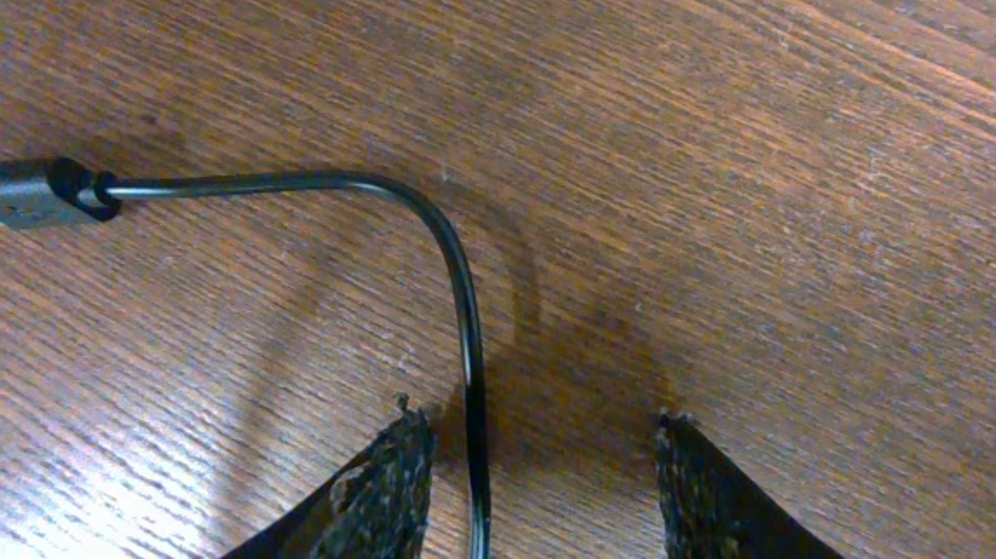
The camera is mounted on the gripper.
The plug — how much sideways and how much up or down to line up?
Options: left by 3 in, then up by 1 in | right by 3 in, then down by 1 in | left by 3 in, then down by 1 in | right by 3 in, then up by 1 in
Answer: left by 3 in, then up by 1 in
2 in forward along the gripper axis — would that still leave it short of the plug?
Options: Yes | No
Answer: No
